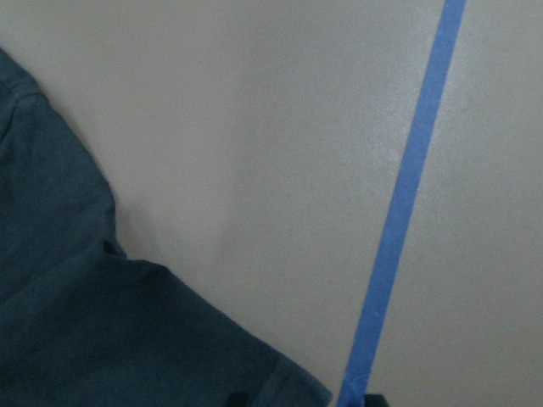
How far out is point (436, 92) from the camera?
0.615 ft

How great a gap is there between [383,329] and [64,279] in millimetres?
132

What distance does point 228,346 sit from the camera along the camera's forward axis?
164mm

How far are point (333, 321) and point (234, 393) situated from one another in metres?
0.050

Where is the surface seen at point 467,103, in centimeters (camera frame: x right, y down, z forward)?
(9.2, -4.7, 18.5)

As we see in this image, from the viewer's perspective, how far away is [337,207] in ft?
0.584

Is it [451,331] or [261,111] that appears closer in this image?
[451,331]

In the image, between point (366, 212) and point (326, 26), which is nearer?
point (366, 212)

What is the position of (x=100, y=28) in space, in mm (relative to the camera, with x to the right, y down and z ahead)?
(-92, -93, 210)

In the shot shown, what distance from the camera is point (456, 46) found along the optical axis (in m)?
0.193

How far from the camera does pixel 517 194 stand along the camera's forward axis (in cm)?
17.3

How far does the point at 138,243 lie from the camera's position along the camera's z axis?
180 millimetres

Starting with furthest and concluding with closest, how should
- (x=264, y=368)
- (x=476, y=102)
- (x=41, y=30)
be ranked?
(x=41, y=30)
(x=476, y=102)
(x=264, y=368)

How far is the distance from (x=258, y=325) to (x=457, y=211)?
10.1 cm

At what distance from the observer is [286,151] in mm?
186

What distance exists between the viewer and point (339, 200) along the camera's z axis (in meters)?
0.179

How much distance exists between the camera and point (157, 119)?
19.5cm

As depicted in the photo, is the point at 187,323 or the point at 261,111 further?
the point at 261,111

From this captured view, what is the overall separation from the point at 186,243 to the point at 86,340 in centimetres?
5.6

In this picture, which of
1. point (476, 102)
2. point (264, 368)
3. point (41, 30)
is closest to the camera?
point (264, 368)

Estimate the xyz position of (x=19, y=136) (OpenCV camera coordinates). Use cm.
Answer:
(-12.3, -3.2, 18.9)

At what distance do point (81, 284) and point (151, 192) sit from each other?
0.050 m
